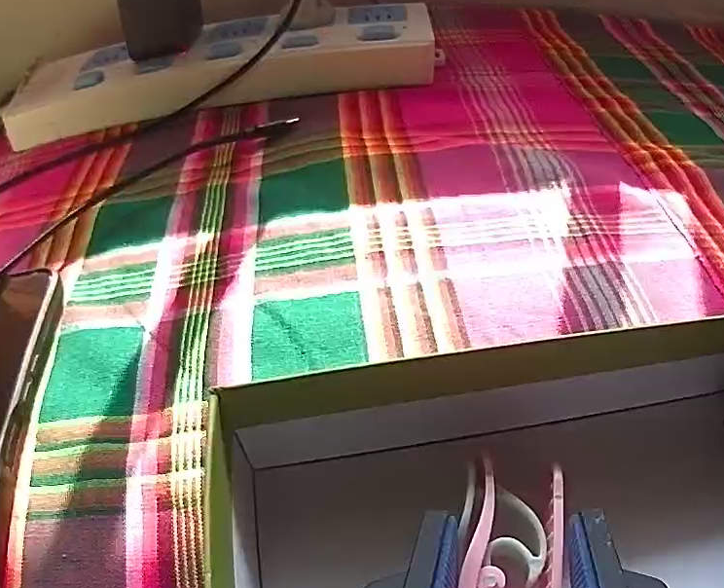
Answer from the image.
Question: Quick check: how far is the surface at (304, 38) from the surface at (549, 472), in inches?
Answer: 10

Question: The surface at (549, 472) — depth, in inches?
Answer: 6

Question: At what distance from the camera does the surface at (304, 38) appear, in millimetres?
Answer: 304

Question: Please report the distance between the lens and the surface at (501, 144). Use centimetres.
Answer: 26

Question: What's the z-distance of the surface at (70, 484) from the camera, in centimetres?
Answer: 16

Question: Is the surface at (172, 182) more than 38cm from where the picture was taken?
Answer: No.

